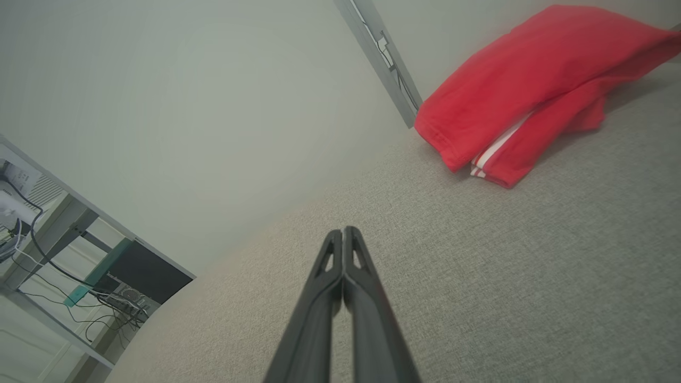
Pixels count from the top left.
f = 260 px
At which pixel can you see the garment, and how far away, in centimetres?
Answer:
column 531, row 85, 26cm
